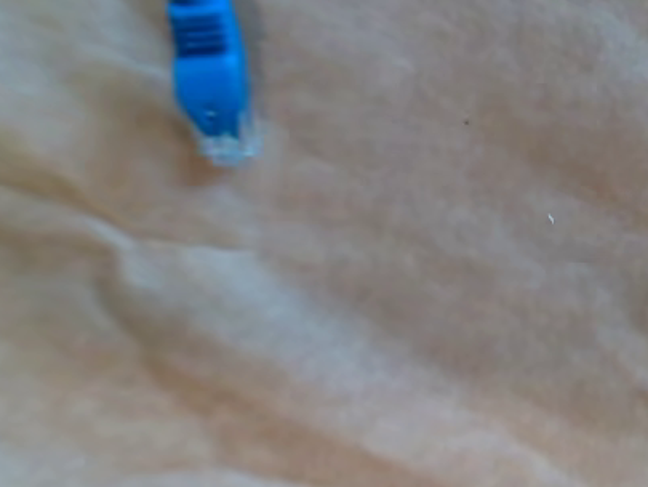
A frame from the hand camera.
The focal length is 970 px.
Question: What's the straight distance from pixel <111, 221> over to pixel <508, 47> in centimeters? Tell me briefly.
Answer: I'd say 9.9 cm.

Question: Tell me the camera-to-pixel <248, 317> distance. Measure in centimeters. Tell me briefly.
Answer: 23.5 cm or so.

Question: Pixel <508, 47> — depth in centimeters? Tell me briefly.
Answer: Depth: 21.7 cm.

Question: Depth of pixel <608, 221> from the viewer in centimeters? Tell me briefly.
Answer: I'd say 23.1 cm.

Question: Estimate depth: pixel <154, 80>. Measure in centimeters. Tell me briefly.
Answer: That's 22.1 cm.

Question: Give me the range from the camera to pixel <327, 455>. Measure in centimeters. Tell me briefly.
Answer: 24.8 cm.

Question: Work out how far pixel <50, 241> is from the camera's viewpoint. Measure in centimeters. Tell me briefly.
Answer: About 22.8 cm from the camera.

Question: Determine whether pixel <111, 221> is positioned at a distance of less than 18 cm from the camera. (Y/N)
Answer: N

